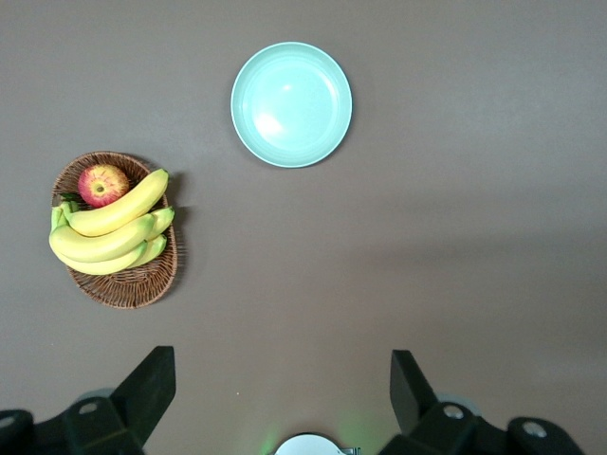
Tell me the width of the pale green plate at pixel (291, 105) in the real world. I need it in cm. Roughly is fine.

I'd put it at 20 cm.

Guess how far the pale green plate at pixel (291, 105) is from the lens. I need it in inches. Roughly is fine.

Around 24 in.

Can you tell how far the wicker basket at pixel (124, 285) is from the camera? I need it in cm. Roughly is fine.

Roughly 68 cm from the viewpoint.

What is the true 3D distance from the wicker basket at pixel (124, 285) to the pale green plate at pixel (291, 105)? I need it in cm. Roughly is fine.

It comes to 45 cm.

